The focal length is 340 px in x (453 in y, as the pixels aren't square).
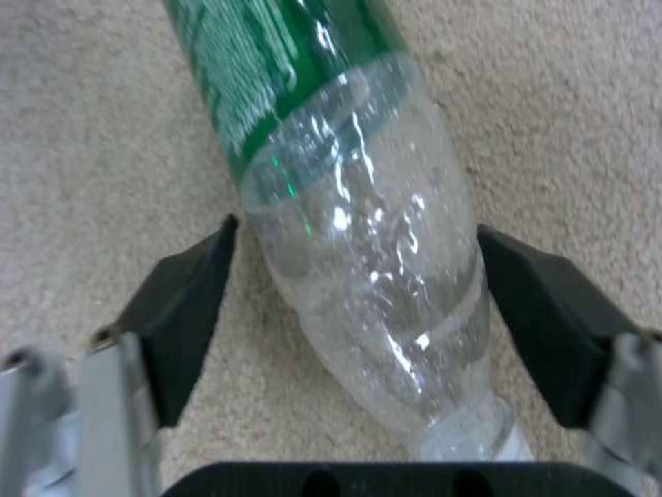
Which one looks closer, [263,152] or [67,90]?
[263,152]

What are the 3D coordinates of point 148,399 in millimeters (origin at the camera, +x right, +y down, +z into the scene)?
(-41, 25, 76)

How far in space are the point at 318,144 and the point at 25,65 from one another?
0.459 feet

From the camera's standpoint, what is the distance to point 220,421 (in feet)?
0.437

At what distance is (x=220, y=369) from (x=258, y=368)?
0.015 meters

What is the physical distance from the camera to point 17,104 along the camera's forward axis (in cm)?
13.7

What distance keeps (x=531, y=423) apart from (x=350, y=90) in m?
0.115

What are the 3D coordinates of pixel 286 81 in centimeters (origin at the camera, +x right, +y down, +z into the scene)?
(-1.1, -3.0, 8.0)

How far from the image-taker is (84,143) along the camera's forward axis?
13.5 centimetres

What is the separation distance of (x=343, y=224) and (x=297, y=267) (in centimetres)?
1.6

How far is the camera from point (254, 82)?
0.082 m

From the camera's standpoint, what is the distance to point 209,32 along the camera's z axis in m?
0.084

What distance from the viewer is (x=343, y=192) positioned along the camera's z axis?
0.085m

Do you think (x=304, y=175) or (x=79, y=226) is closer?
(x=304, y=175)

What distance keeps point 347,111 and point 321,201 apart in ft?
0.058

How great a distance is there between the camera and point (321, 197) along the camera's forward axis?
86 millimetres

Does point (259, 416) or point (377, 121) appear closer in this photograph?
point (377, 121)

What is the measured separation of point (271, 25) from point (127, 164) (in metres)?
0.087

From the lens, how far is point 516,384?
12.8 cm

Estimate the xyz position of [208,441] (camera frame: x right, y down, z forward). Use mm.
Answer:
(-49, 57, 133)

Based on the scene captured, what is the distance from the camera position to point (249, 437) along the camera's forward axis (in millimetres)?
132
